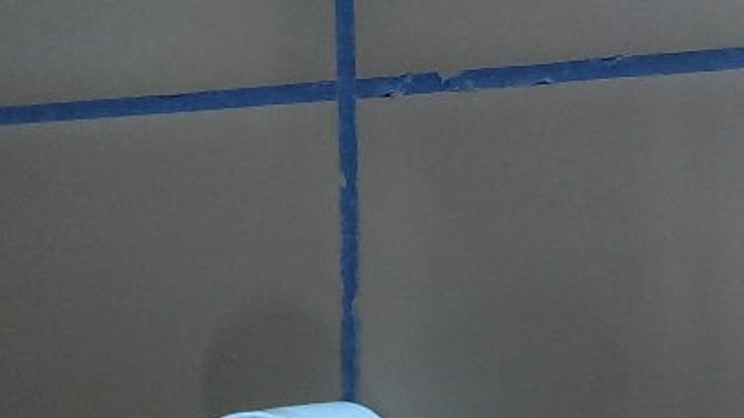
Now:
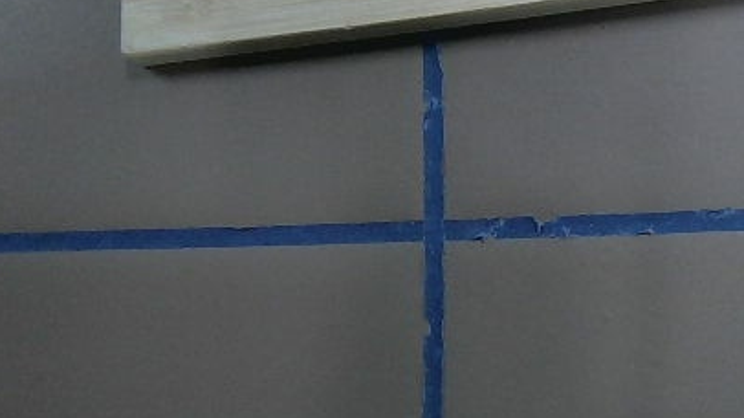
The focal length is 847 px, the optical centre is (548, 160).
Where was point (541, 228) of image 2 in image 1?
[445, 82]
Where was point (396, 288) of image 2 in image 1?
[313, 145]
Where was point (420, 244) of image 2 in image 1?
[334, 103]
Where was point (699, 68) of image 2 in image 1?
out of view
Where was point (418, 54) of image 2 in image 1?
out of view
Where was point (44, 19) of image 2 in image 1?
out of view
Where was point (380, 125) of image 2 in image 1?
out of view
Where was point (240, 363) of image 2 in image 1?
[175, 220]
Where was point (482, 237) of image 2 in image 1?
[391, 93]
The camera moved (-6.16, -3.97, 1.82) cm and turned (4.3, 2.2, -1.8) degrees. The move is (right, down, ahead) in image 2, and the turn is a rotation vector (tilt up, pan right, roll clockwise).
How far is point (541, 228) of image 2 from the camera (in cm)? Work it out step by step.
Match in image 1: (445, 82)
Lens distortion: small
Without the rotation = (445, 82) rotated by (-4.3, -2.2, 1.8) degrees = (414, 142)
Disparity in x = 414 - 541 = -127 px
Pixels from centre = 414 - 548 = -134 px
Depth = (focal length · move right - pixels from centre · move ahead) / disparity = (847 · (-6.16) - (-134) · 1.82) / (-127) = (-5217.52 - (-243.88)) / (-127) = -4973.64 / (-127) = 39.2 cm
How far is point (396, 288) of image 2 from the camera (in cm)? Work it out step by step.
Match in image 1: (313, 145)
Lens distortion: small
Without the rotation = (313, 145) rotated by (-4.3, -2.2, 1.8) degrees = (277, 201)
Disparity in x = 277 - 396 = -119 px
Pixels from centre = 277 - 548 = -271 px
Depth = (focal length · move right - pixels from centre · move ahead) / disparity = (847 · (-6.16) - (-271) · 1.82) / (-119) = (-5217.52 - (-493.22)) / (-119) = -4724.3 / (-119) = 39.7 cm
